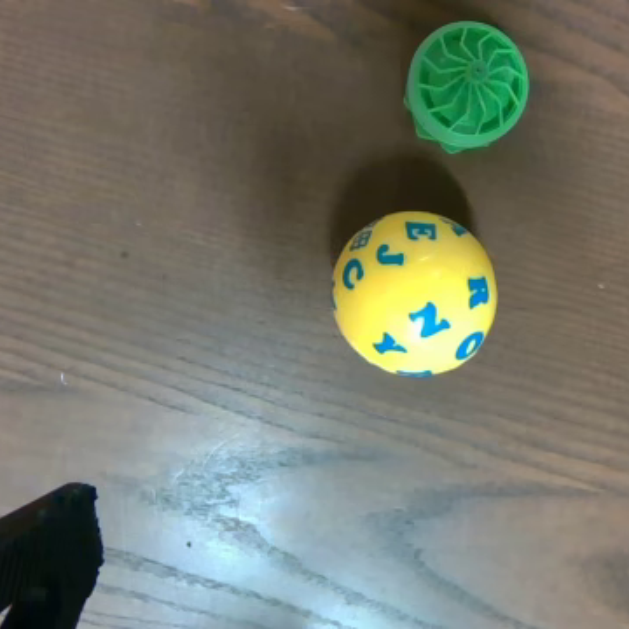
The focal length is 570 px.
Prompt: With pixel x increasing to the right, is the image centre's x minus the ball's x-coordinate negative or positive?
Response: Negative

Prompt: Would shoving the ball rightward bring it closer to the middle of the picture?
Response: No

